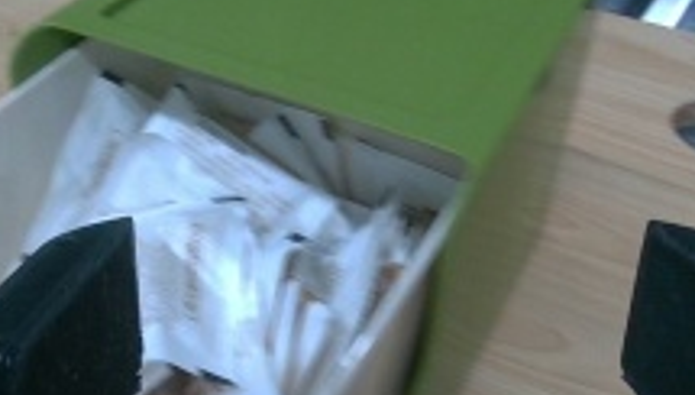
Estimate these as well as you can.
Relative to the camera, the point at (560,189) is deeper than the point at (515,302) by 49 millimetres.
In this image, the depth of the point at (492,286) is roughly 245 millimetres.
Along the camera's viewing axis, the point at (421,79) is 188 millimetres out.
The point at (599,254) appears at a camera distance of 309 millimetres.
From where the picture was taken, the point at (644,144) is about 360 millimetres away.
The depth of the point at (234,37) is 205 millimetres.
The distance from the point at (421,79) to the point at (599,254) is 161 millimetres.
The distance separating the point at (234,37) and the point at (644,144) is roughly 239 millimetres.
